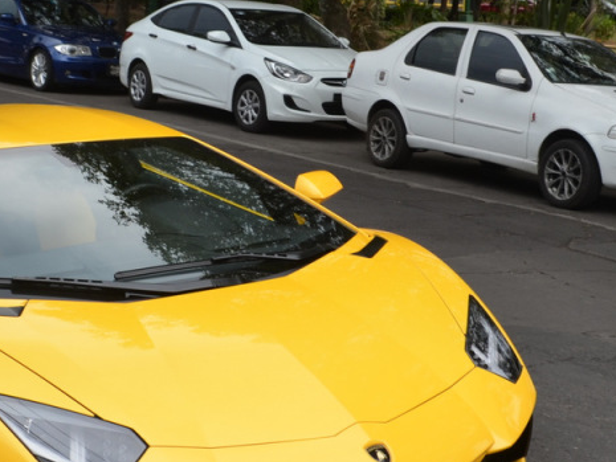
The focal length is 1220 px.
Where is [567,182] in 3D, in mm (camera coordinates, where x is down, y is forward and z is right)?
(-434, 10704, 2284)

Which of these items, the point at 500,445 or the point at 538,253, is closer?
the point at 500,445

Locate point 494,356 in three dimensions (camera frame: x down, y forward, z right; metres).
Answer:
(0.41, 4.02, 0.61)

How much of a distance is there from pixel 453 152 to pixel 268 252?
7753 millimetres

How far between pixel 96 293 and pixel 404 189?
7.64m

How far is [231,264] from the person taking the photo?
4113 mm

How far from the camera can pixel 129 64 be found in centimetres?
1703

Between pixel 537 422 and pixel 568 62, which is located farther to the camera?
pixel 568 62

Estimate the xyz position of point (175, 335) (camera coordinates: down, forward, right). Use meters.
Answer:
(0.30, 3.51, -0.38)

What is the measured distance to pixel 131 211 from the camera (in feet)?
14.0

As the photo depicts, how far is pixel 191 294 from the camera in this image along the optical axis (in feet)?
12.5

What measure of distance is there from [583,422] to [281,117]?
9896 millimetres

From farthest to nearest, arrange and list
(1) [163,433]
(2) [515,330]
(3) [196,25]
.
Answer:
(3) [196,25] → (2) [515,330] → (1) [163,433]

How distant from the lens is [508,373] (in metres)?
3.96

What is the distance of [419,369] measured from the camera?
11.9 ft

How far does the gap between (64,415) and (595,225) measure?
24.6ft

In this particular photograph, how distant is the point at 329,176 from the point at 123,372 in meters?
1.93

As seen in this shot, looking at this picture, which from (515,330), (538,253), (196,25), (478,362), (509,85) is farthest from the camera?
(196,25)

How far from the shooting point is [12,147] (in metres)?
4.36

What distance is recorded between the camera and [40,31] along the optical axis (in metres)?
18.3

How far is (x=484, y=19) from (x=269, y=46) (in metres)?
16.3

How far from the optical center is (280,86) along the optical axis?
1470 cm

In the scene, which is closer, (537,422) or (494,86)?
(537,422)
